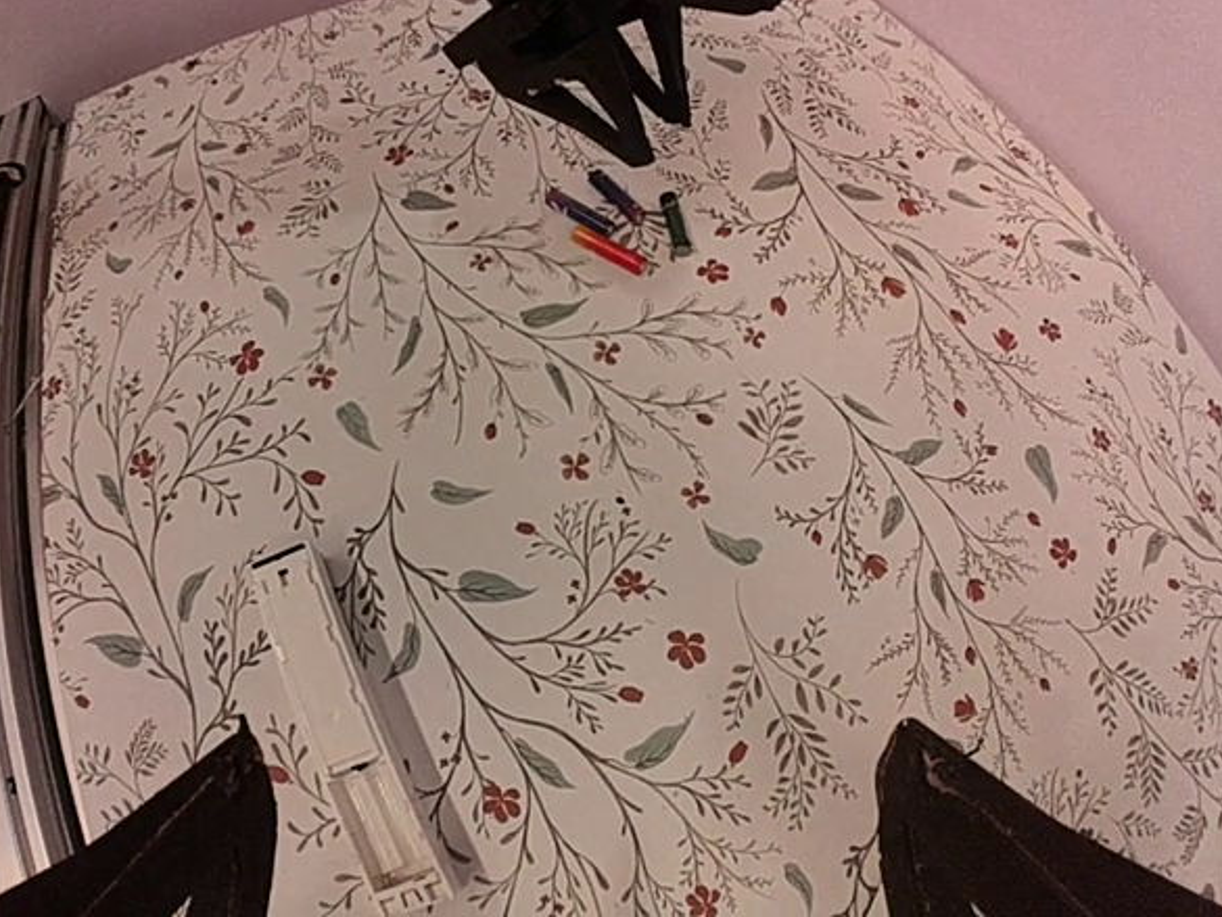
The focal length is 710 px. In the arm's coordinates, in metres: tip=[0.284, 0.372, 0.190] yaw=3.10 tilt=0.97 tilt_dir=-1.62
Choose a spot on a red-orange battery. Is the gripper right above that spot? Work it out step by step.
Red-orange battery: at (583, 237)
Going straight down, the gripper lands at: (568, 784)
Error right in the image: about 0.013 m
Error up in the image: about 0.266 m
Image right, in the arm's axes = (cos(yaw), sin(yaw)) = (cos(3.10), sin(3.10)) = (-0.999, 0.042)
Image up, in the arm's axes = (-sin(yaw), cos(yaw)) = (-0.042, -0.999)
Move = error right * image right + error up * image up = 0.013 * (-0.999, 0.042) + 0.266 * (-0.042, -0.999) = (-0.024, -0.265) m
Goal = tip + move = (0.284, 0.372) + (-0.024, -0.265) = (0.260, 0.107) m
Distance to move = sqrt((-0.024)^2 + (-0.265)^2) = 0.266 m
Lined up (within 0.02 m)? 0.266 >= 0.02, so no
